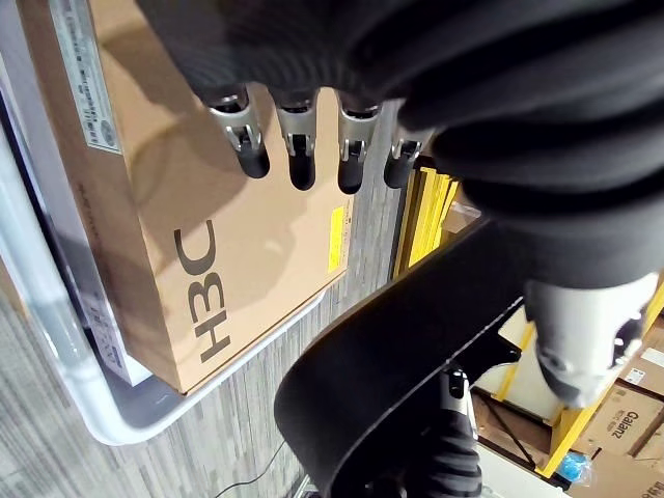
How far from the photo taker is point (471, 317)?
132 millimetres

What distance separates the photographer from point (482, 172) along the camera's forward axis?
6.8 cm

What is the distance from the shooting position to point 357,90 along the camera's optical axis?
2.75 inches

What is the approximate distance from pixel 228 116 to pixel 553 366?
0.13 meters

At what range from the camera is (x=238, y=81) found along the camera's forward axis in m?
0.09

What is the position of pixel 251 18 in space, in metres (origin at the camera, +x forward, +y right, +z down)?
(0.063, -0.017, -0.049)

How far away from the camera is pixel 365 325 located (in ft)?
0.45

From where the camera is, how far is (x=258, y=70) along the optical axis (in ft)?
0.25

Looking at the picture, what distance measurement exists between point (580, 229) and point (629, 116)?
2.0 cm

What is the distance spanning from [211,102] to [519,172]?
9.0cm

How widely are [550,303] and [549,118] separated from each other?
45mm

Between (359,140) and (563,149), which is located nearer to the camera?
(563,149)

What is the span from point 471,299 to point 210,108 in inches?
4.82

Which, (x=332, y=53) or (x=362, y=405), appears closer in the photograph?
(x=332, y=53)

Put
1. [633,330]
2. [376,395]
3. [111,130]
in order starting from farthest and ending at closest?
1. [111,130]
2. [376,395]
3. [633,330]

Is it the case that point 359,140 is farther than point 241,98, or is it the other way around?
point 359,140

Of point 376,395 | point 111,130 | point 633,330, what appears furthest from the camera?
point 111,130

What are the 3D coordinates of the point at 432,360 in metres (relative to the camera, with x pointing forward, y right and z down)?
(0.127, 0.037, 0.037)

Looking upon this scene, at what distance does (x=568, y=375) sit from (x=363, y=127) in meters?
0.11

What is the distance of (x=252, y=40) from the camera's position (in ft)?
0.22

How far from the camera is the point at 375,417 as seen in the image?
4.88 inches

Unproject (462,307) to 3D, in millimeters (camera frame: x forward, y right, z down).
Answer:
(134, 51, 17)

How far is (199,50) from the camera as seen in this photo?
0.07 metres
